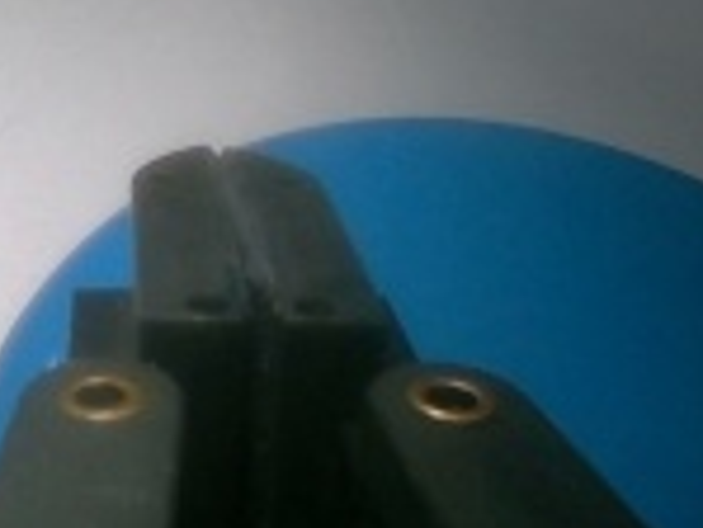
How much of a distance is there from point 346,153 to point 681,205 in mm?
49

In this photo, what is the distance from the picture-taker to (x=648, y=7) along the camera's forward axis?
0.784 feet

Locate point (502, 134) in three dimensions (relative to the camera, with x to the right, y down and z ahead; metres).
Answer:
(0.022, -0.020, 0.167)

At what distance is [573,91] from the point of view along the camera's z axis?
21.7cm

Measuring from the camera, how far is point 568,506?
6.5cm

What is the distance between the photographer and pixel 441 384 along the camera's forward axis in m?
0.08

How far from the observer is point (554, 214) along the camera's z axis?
15.6 centimetres

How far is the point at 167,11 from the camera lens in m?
0.22

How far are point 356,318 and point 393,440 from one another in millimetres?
12

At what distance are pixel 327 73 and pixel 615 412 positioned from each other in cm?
10.0

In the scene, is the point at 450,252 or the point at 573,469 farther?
the point at 450,252

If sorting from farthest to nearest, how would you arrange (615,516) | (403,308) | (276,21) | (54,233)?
(276,21), (54,233), (403,308), (615,516)

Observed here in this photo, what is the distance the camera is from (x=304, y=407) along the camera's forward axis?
0.08 m

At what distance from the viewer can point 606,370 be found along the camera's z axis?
0.14m

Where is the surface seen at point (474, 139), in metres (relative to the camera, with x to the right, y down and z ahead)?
(0.018, -0.019, 0.165)

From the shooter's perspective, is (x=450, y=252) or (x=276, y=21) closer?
(x=450, y=252)

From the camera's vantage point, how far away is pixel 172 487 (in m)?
0.06

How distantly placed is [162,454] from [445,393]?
0.070 ft

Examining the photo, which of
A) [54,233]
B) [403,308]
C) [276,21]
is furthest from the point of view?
[276,21]

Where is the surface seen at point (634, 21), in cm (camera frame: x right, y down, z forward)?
(5.9, -5.3, 23.5)

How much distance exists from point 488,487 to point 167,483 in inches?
0.77

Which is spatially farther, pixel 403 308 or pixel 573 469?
pixel 403 308

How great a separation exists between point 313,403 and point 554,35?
16.8cm
